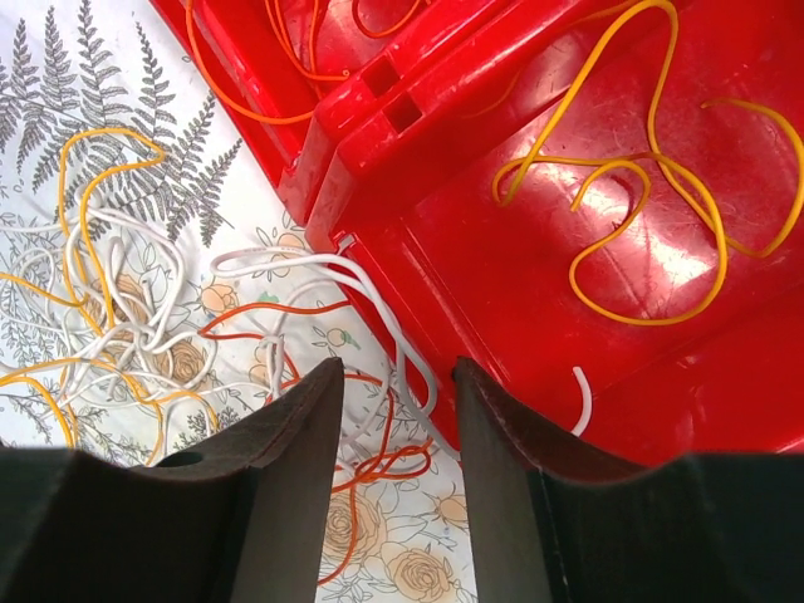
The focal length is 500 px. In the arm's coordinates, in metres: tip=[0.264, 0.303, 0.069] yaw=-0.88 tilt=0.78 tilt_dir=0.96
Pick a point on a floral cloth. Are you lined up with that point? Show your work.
Floral cloth: at (84, 63)
Where the gripper would land if it went straight down: (403, 364)
Offset right in the picture ≈ -0.159 m
Offset up in the picture ≈ 0.118 m
Picture right, in the arm's axes = (cos(yaw), sin(yaw)) = (cos(-0.88), sin(-0.88)) = (0.637, -0.771)
Picture up, in the arm's axes = (-sin(yaw), cos(yaw)) = (0.771, 0.637)
Move = offset right × picture right + offset up × picture up = -0.159 × (0.637, -0.771) + 0.118 × (0.771, 0.637) = (-0.010, 0.198) m
Goal = tip + move = (0.264, 0.303) + (-0.010, 0.198) = (0.254, 0.501) m
Distance to move = √((-0.010)² + 0.198²) = 0.198 m
Lined up (within 0.02 m)? 0.198 ≥ 0.02, so no
